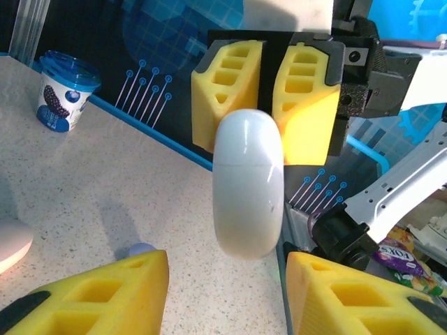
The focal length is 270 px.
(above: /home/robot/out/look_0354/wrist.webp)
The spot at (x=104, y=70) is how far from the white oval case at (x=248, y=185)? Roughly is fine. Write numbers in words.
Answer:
Seven hundred eighteen millimetres
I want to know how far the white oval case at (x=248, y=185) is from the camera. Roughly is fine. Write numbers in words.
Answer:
Seventy-eight millimetres
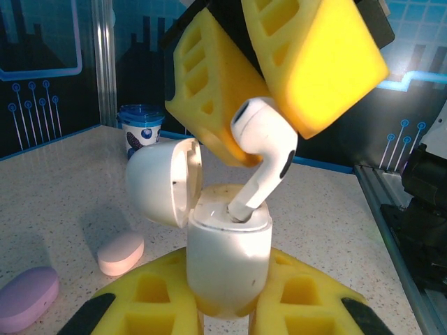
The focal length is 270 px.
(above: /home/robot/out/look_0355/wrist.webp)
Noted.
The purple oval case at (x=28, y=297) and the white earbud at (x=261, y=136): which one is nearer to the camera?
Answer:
The white earbud
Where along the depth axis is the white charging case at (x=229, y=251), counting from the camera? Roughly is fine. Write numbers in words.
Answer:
Fifty-six millimetres
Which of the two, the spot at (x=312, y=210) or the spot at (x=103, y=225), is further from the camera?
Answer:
The spot at (x=312, y=210)
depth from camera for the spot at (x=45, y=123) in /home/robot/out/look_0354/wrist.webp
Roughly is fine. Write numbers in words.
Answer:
Four hundred fifty-five millimetres
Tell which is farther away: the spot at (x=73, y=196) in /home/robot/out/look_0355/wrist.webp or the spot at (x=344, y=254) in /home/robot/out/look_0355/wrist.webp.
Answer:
The spot at (x=73, y=196) in /home/robot/out/look_0355/wrist.webp
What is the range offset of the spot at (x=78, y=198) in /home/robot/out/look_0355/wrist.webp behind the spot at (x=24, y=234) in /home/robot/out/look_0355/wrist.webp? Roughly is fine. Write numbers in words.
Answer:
Eighty-five millimetres
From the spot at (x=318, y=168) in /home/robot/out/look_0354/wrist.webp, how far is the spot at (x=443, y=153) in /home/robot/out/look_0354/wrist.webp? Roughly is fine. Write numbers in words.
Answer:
Three hundred fifty-nine millimetres
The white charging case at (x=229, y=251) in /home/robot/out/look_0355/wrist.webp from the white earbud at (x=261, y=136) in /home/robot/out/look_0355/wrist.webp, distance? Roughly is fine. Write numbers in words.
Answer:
Twenty-six millimetres
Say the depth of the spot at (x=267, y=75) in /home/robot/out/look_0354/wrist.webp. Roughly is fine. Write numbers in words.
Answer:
One hundred fifty-seven millimetres
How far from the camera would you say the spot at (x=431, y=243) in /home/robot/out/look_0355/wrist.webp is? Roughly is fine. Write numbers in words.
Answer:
Three hundred eighty-six millimetres
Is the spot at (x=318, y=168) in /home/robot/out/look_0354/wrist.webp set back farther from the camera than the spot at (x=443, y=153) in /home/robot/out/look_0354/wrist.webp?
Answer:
Yes
